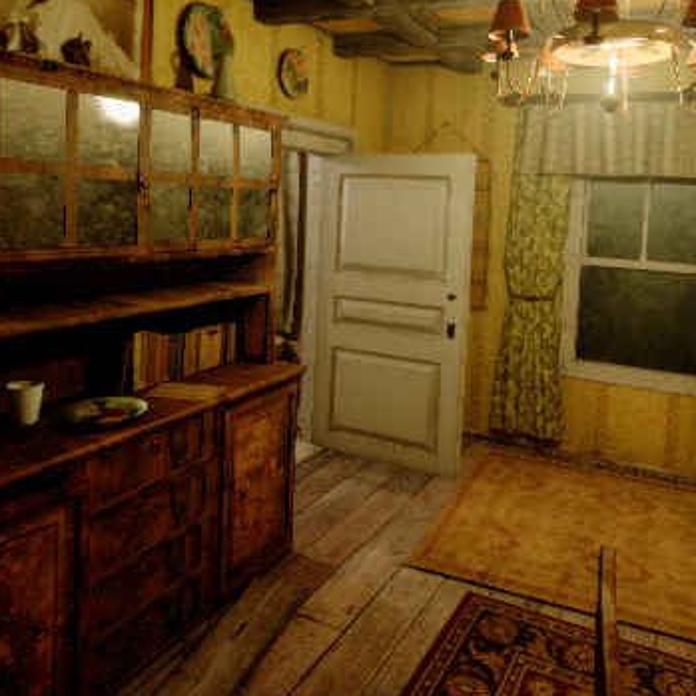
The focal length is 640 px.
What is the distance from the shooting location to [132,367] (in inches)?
111

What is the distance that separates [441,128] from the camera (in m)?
4.74

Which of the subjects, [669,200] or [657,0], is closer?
[657,0]

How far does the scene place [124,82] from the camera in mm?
2253

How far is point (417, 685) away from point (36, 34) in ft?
9.40

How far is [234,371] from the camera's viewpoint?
3.18 m

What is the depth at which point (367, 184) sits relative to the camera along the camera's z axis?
4210 millimetres

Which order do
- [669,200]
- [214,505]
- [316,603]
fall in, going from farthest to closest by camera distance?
1. [669,200]
2. [316,603]
3. [214,505]

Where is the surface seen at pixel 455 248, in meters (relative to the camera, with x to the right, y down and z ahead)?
(0.70, -0.65, 3.98)

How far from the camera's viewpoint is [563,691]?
2577mm

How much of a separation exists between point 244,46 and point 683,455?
3858mm

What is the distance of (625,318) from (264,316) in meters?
2.65

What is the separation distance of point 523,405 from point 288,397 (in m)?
2.18

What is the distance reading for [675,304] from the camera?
4.24m

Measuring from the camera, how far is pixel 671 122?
378 centimetres

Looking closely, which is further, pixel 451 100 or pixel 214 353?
pixel 451 100

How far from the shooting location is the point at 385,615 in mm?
3031

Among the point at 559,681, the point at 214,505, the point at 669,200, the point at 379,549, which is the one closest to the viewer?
the point at 559,681

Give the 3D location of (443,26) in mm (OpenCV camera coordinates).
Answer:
(604, -2031, 3713)

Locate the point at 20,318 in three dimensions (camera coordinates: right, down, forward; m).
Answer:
(-1.08, -0.12, 2.27)

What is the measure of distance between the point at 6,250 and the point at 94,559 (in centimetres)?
108

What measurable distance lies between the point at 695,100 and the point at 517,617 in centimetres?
328
